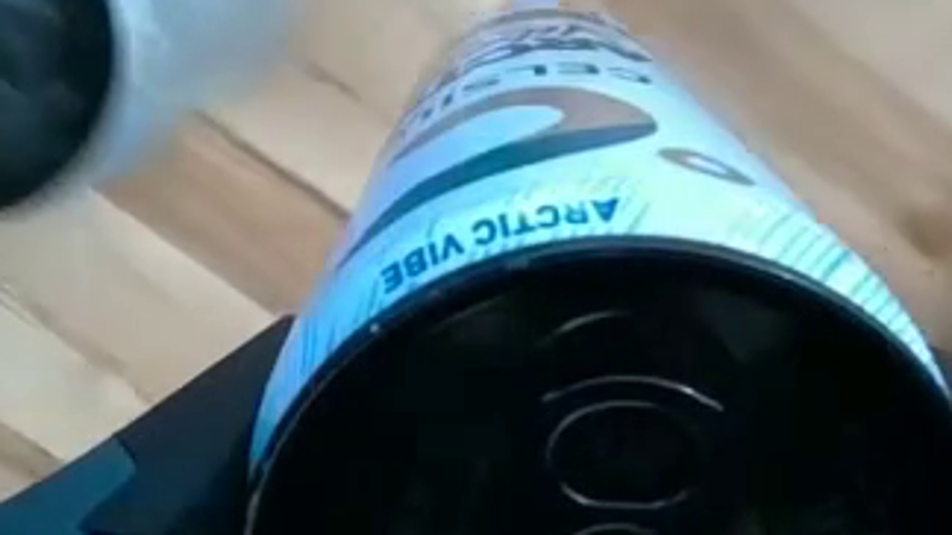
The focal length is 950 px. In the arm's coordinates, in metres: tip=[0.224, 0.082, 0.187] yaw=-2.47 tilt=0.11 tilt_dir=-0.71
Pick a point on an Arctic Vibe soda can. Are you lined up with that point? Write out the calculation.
Arctic Vibe soda can: pixel (597, 351)
Spot straight below the gripper: (573, 349)
Gap right in the picture ≈ -0.001 m
Gap up in the picture ≈ 0.016 m
Picture right, in the arm's axes = (cos(yaw), sin(yaw)) = (cos(-2.47), sin(-2.47)) = (-0.783, -0.622)
Picture up, in the arm's axes = (-sin(yaw), cos(yaw)) = (0.622, -0.783)
Move = gap right * picture right + gap up * picture up = -0.001 * (-0.783, -0.622) + 0.016 * (0.622, -0.783) = (0.011, -0.012) m
New position = tip + move = (0.224, 0.082) + (0.011, -0.012) = (0.235, 0.070) m
Distance to move = sqrt(0.011^2 + (-0.012)^2) = 0.016 m
Lined up (within 0.02 m)? 0.016 < 0.02, so yes
